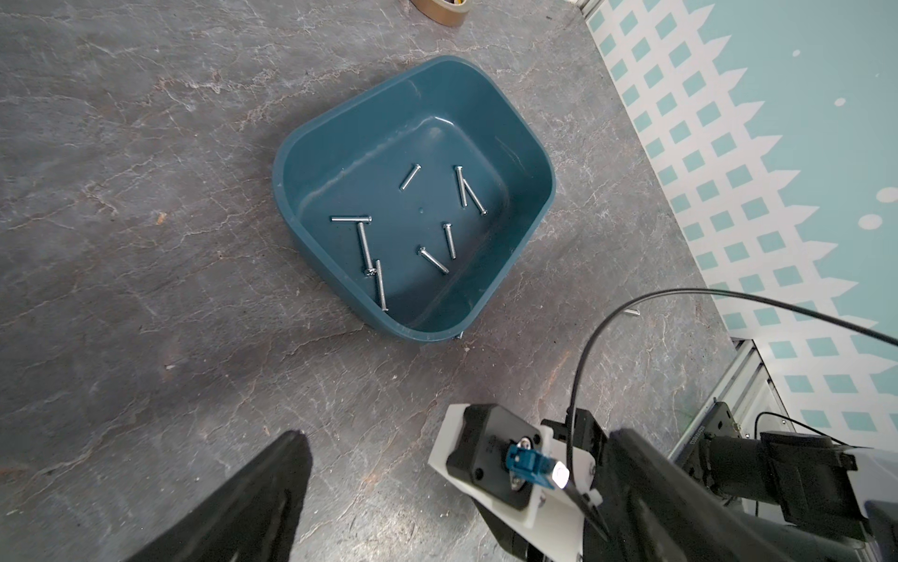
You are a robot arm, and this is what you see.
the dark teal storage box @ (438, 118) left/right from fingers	Left: 0.015 m
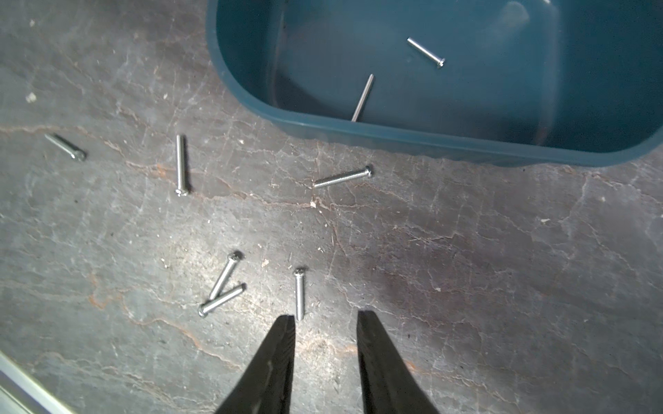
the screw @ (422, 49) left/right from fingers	Right: 0.073 m
